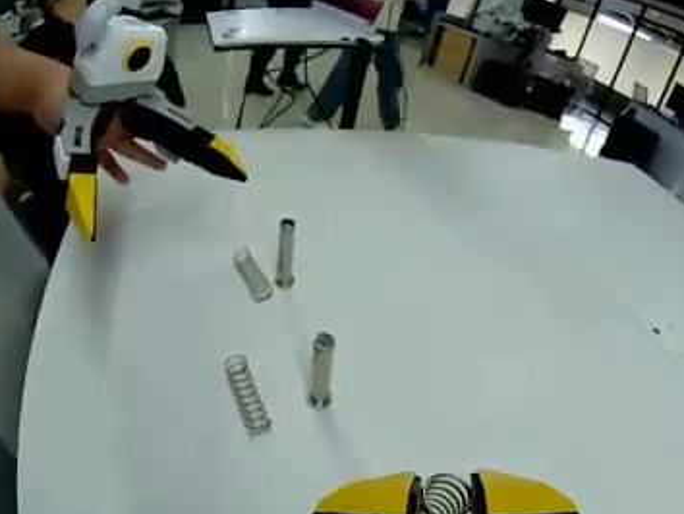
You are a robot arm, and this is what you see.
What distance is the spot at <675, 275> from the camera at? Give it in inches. The spot at <675, 275> sits about 18 in away.
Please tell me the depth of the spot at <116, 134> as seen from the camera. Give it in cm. The camera is 32 cm from the spot at <116, 134>.
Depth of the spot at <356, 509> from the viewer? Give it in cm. Roughly 8 cm.
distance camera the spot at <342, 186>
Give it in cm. Its depth is about 49 cm.
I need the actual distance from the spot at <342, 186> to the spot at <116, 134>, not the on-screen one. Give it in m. Looks like 0.27 m.
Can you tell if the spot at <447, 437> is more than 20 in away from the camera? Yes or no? No.
